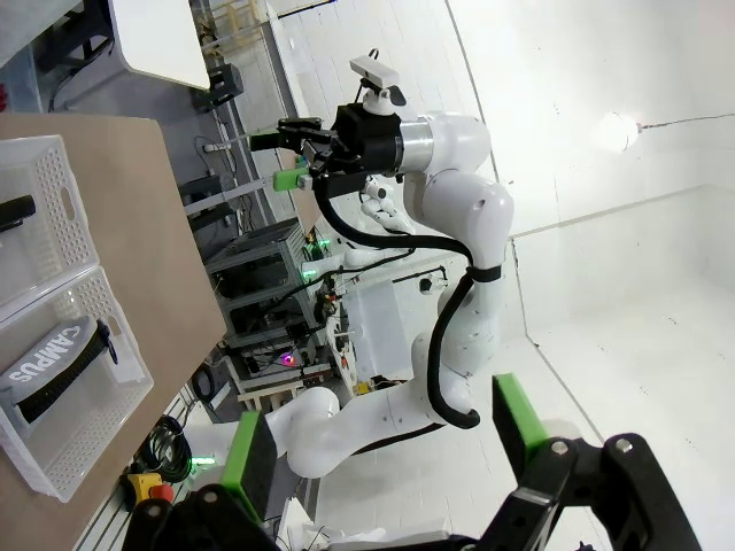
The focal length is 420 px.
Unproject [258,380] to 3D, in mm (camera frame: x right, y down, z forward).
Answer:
(-786, 704, 2854)

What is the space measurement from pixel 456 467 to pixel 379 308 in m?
1.637

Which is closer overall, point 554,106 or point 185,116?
point 185,116

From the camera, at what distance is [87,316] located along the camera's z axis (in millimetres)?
499

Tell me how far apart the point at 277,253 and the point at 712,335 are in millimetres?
4302

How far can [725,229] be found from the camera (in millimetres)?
3732

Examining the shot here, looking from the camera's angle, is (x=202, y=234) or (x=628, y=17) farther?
(x=628, y=17)

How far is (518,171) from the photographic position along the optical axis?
411.8 cm

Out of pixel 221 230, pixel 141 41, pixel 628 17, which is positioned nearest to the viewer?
pixel 141 41

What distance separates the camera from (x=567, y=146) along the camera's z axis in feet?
13.074

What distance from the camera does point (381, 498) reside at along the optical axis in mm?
3172

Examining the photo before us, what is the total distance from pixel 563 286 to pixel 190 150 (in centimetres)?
415.0

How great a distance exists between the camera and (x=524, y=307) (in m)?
4.666

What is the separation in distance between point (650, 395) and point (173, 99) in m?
4.720

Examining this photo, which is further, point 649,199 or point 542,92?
point 649,199

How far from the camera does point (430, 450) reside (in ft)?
11.605

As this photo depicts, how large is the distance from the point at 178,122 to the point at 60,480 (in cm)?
295.6

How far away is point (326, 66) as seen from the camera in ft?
12.445

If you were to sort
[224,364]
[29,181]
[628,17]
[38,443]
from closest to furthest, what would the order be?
[38,443]
[29,181]
[224,364]
[628,17]

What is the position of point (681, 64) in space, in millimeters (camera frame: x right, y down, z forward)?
(3727, -2591, 3457)

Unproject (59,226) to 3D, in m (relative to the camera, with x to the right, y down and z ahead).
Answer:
(-0.474, -0.085, 0.510)

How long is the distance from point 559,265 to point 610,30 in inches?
111.57

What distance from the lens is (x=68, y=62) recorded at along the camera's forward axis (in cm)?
137.5
